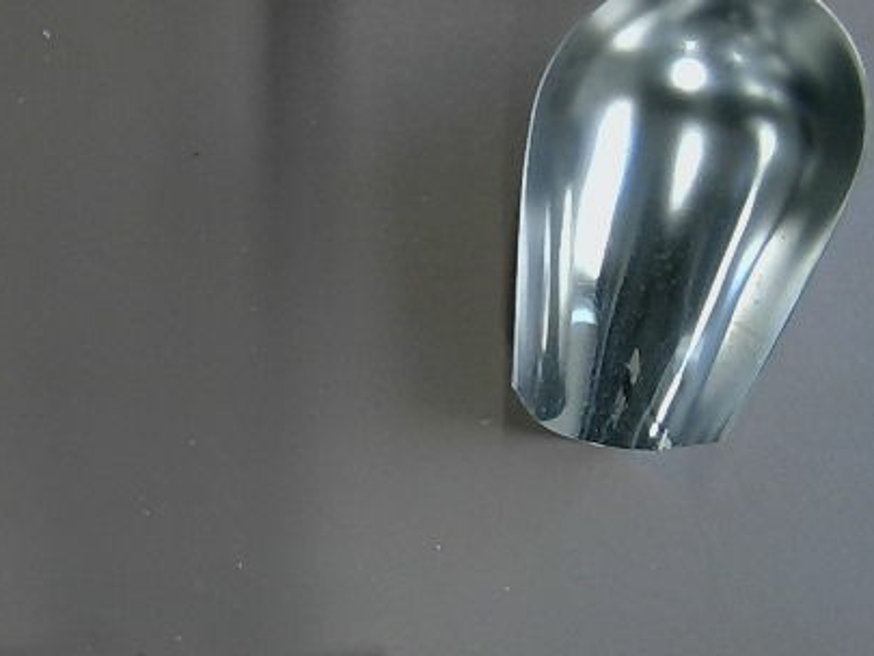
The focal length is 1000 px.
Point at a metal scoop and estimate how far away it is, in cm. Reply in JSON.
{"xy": [689, 210], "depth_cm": 30.9}
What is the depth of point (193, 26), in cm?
33.6
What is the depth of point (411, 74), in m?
0.335
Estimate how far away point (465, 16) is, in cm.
33.4
